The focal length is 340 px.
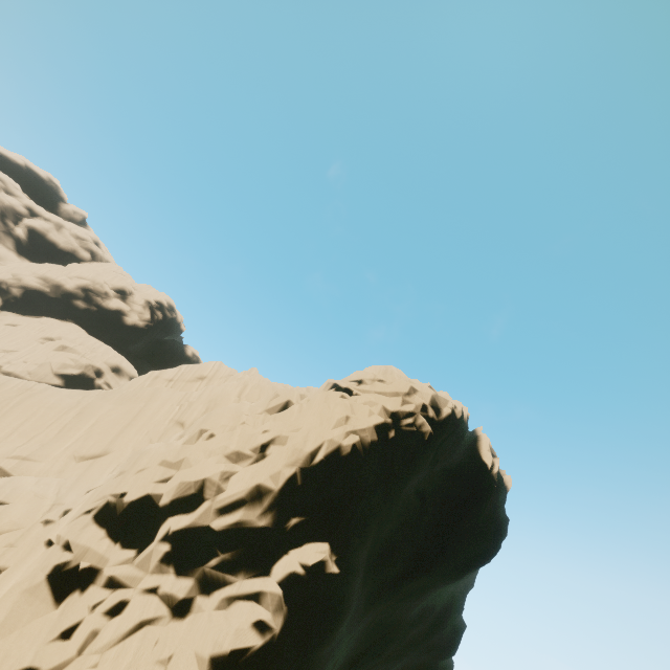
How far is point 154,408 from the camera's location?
27.0 meters

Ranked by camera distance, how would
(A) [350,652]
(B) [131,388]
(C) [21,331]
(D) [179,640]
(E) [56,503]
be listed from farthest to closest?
1. (C) [21,331]
2. (B) [131,388]
3. (A) [350,652]
4. (E) [56,503]
5. (D) [179,640]

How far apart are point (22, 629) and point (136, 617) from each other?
3.53 meters

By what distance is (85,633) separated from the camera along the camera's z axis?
452 inches

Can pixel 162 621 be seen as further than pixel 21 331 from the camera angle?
No

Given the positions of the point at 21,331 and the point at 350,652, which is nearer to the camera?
the point at 350,652

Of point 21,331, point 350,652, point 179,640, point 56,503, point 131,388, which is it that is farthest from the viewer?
point 21,331

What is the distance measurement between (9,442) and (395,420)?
23286 millimetres

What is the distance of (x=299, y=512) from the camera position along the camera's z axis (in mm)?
13211

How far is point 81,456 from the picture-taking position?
70.3ft

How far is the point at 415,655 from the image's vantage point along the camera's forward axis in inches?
788

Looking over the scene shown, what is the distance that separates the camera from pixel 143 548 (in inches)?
527

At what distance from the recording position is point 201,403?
2608 centimetres

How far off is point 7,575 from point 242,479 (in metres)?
8.76

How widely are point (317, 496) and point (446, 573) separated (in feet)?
28.0

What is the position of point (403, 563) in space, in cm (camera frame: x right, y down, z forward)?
(333, 1110, 1625)

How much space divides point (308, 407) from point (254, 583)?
7.62 m

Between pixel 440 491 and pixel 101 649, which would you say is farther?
pixel 440 491

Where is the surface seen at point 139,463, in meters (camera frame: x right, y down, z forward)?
(-9.06, 5.95, 15.54)

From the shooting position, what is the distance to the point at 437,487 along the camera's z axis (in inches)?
778

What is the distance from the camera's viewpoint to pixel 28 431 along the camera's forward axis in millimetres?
21781

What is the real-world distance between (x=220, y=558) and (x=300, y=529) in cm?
314

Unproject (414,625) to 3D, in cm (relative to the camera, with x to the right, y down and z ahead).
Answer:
(428, 1572, 1812)
